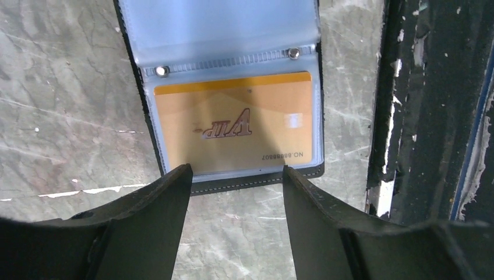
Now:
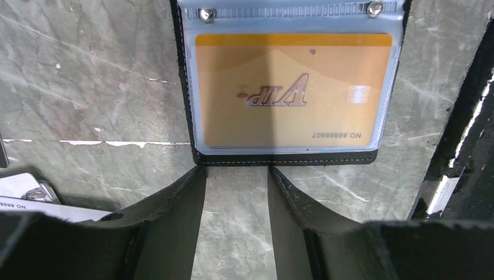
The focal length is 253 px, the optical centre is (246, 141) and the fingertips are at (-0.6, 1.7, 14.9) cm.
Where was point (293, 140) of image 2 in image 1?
[248, 163]
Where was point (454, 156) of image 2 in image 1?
[385, 163]
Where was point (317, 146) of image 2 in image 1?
[268, 167]
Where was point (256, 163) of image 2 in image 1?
[221, 189]
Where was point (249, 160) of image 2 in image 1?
[214, 187]
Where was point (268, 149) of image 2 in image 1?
[228, 173]
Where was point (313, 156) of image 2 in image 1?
[268, 175]
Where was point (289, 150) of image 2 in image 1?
[246, 172]
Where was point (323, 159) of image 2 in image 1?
[277, 178]
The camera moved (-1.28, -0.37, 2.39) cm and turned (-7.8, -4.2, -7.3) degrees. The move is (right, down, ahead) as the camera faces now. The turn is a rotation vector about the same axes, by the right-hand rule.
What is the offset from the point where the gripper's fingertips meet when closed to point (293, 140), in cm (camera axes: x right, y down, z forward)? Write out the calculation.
In image 1: (248, 163)
Lens distortion: small
With the camera's turn undone = (248, 163) rotated by (7.8, 4.2, 7.3) degrees = (266, 130)
Disparity in x = 266 - 293 = -27 px
Pixels from centre = 266 - 246 = 20 px
Depth = (focal length * move right - pixels from centre * move ahead) / disparity = (253 * (-1.28) - 20 * 2.39) / (-27) = (-323.84 - 47.8) / (-27) = -371.64 / (-27) = 13.8 cm
Right of the camera = (x - centre x) * depth / focal length = (293 - 246) * 13.8 / 253 = 2.6 cm
Down from the camera = (y - centre y) * depth / focal length = (140 - 141) * 13.8 / 253 = -0.1 cm
From the fingertips = (right, down, depth) - fingertips = (2.6, -0.1, 13.8) - (-0.6, 1.7, 14.9) = (3.2, -1.8, -1.1) cm
Between the fingers? no
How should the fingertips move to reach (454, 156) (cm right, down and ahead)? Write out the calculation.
In image 1: (385, 163)
Lens distortion: small
With the camera's turn undone = (385, 163) rotated by (7.8, 4.2, 7.3) degrees = (407, 148)
Disparity in x = 407 - 454 = -47 px
Pixels from centre = 407 - 246 = 161 px
Depth = (focal length * move right - pixels from centre * move ahead) / disparity = (253 * (-1.28) - 161 * 2.39) / (-47) = (-323.84 - 384.79) / (-47) = -708.63 / (-47) = 15.1 cm
Right of the camera ≈ 12.7 cm
Down from the camera ≈ 0.9 cm
From the fingertips = (right, down, depth) - fingertips = (12.7, 0.9, 15.1) - (-0.6, 1.7, 14.9) = (13.3, -0.8, 0.2) cm
Between the fingers? no
